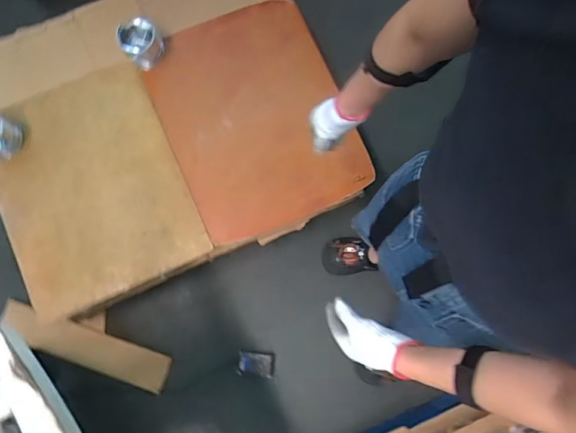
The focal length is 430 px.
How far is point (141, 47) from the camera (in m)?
1.278
